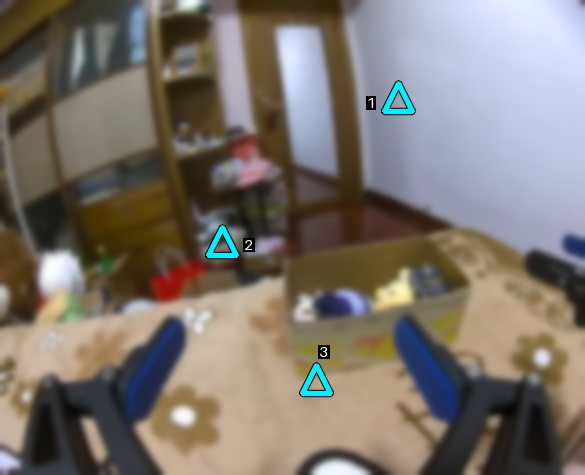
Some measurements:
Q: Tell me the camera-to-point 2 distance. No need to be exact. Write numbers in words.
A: one hundred thirty-two centimetres
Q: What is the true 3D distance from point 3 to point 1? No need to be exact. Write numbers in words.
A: one hundred ninety centimetres
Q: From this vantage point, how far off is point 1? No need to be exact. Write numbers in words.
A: one hundred fifty-four centimetres
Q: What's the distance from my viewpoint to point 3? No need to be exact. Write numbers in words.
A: thirty centimetres
